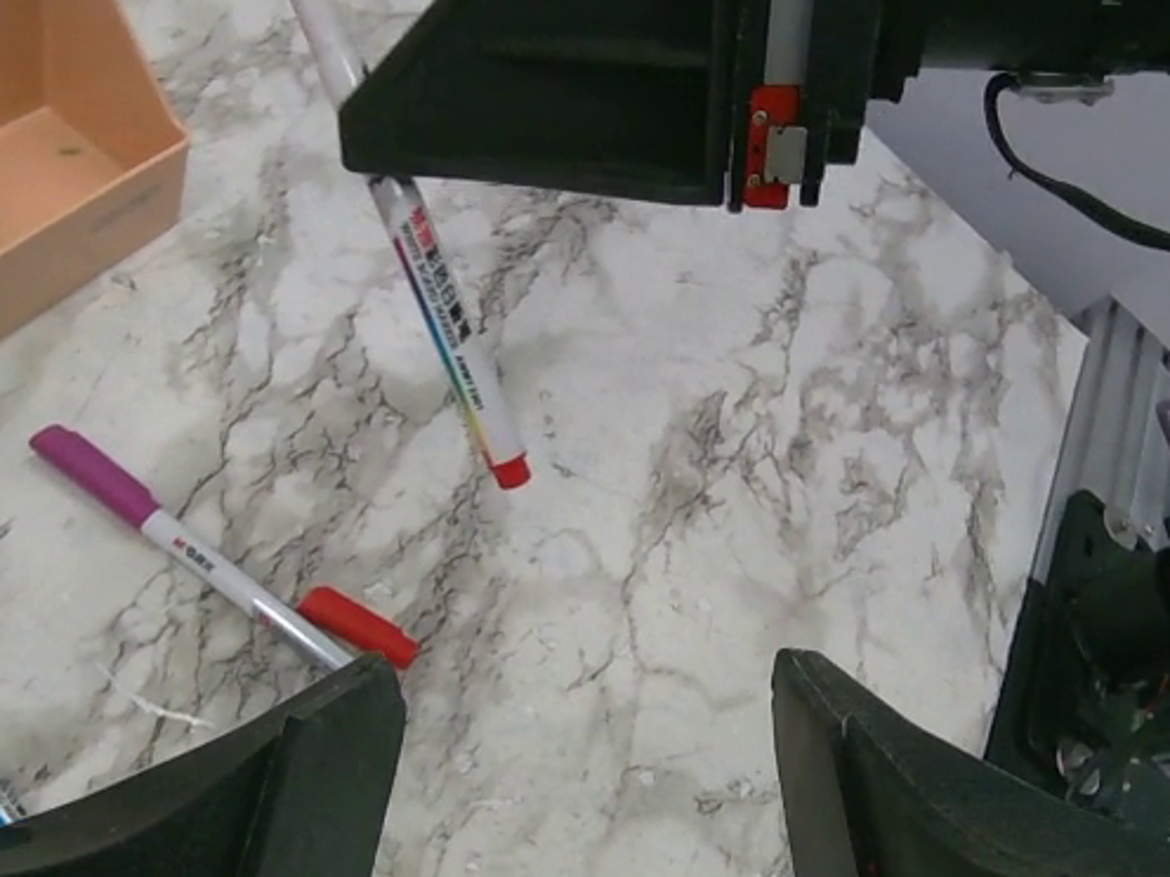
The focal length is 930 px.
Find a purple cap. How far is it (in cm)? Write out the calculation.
Location: (62, 449)
Edge pixels: (43, 432), (150, 514)
Span in pixels = sqrt((150 - 43)^2 + (514 - 432)^2) = 135 px
True span ≈ 4.0 cm
Depth = focal length * true span / span in pixels = 930 * 4.0 / 135 = 27.6 cm
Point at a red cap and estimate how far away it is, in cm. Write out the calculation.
Location: (329, 609)
Edge pixels: (307, 597), (414, 656)
Span in pixels = sqrt((414 - 307)^2 + (656 - 597)^2) = 122 px
True span ≈ 4.1 cm
Depth = focal length * true span / span in pixels = 930 * 4.1 / 122 = 31.3 cm
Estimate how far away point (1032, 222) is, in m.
0.667
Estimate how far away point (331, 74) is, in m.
0.186
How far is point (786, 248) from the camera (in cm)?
53.1
